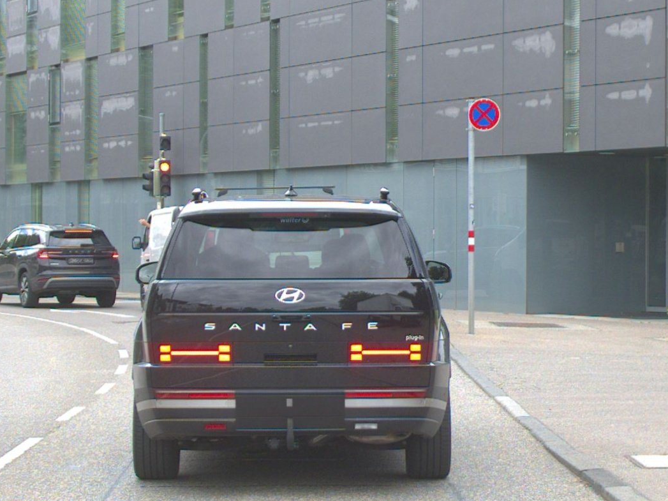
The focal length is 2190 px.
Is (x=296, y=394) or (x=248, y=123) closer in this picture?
(x=296, y=394)

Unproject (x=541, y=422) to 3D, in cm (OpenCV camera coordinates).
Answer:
(162, 133, 1701)

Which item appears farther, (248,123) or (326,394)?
(248,123)

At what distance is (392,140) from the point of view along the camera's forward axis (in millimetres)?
42971

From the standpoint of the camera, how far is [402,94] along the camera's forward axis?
140ft

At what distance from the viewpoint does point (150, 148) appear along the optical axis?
55088 mm

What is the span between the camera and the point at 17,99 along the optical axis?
65049 millimetres

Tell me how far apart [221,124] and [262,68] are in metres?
2.69

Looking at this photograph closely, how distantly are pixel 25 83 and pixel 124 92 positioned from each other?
28.2 feet

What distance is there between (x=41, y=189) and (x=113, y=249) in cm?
2123

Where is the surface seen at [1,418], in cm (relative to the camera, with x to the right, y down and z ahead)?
(-270, 136, 1775)

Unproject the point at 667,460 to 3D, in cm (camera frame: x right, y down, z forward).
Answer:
(214, 134, 1401)

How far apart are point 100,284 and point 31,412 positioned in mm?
24280

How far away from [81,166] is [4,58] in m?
14.6

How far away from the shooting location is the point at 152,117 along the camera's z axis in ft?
180

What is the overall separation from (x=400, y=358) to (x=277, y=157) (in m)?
36.2

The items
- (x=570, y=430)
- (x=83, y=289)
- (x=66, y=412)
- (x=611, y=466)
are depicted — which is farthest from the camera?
(x=83, y=289)

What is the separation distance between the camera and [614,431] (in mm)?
16215

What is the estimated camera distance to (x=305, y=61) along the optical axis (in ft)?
153

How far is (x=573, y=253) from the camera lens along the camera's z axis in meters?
38.1

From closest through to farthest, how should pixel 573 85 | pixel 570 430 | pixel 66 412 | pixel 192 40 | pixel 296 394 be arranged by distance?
pixel 296 394, pixel 570 430, pixel 66 412, pixel 573 85, pixel 192 40

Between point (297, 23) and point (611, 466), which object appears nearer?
point (611, 466)

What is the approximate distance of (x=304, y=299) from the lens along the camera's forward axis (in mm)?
11861
